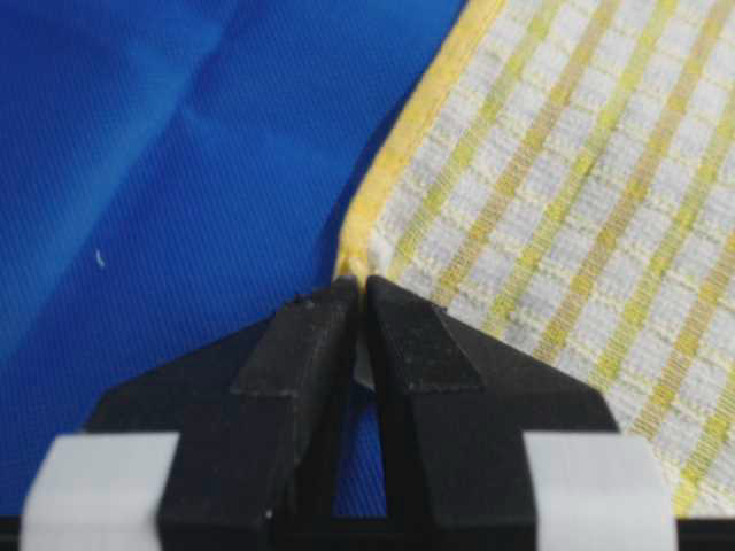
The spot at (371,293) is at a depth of 6 in.
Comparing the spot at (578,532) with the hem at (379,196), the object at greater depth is the hem at (379,196).
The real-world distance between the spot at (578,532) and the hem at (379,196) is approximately 4 in.
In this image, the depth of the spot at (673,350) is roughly 7 in.
